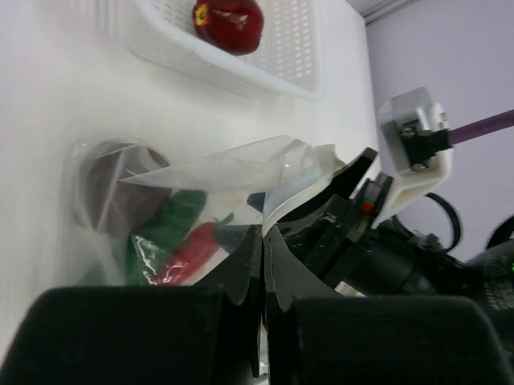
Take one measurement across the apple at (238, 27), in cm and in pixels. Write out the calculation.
True span ≈ 8.5 cm
Edge pixels: (194, 27), (263, 27)
Span in pixels = 263 - 194 = 69 px
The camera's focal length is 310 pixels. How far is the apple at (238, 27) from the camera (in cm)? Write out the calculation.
Depth = focal length · true span / span in pixels = 310 · 8.5 / 69 = 38.2 cm
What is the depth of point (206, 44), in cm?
28.2
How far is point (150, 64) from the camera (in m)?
0.35
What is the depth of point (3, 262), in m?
0.24
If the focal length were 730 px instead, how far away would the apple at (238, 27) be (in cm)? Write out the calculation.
Depth = focal length · true span / span in pixels = 730 · 8.5 / 69 = 89.9 cm
